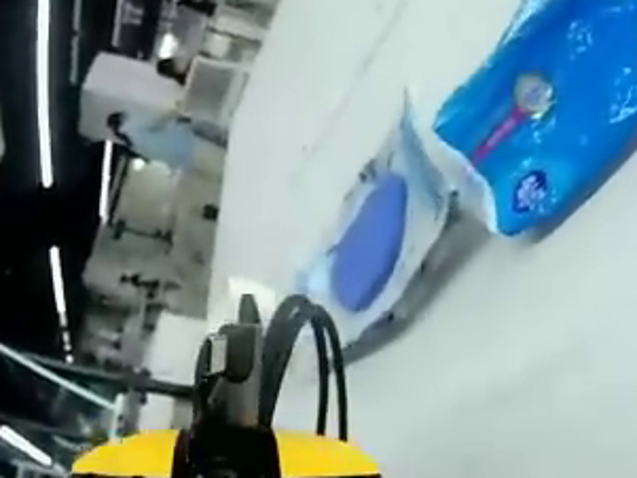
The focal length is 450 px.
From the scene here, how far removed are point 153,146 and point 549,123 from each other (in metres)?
3.905

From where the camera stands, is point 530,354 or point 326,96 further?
point 326,96

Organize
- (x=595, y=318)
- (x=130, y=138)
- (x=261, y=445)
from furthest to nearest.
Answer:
1. (x=130, y=138)
2. (x=595, y=318)
3. (x=261, y=445)

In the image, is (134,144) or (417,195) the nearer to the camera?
(417,195)

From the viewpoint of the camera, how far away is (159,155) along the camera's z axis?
373.8 cm

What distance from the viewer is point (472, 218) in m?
0.231

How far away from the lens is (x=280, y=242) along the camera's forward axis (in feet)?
1.807

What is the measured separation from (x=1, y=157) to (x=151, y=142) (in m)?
1.454

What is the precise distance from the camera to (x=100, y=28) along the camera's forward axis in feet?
14.609

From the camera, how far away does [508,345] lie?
186mm

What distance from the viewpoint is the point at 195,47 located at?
10.562 ft

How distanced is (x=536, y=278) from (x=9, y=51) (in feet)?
14.535

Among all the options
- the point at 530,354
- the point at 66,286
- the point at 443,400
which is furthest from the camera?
the point at 66,286

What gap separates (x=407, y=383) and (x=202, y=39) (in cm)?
356.7

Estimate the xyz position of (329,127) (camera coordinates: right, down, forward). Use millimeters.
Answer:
(14, -118, 471)

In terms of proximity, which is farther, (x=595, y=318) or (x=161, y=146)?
(x=161, y=146)

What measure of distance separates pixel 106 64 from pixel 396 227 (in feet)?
16.776

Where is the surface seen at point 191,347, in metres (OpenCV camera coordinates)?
(-0.625, 0.556, 2.150)

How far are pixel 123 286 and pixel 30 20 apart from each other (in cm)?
327.0

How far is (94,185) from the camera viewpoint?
5.060 metres

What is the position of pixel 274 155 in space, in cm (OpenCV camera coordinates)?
(-6.6, -12.8, 67.8)

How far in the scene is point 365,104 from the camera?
39.4cm

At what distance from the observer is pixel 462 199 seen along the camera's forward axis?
20.5 centimetres
